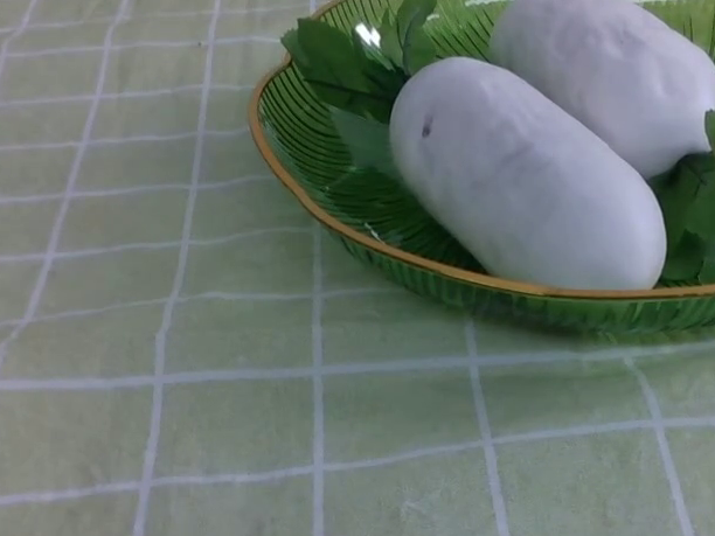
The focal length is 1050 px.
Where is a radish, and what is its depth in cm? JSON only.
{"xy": [522, 183], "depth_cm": 31.7}
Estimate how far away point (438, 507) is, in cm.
28.0
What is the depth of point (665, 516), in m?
0.276
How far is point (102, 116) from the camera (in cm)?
44.9
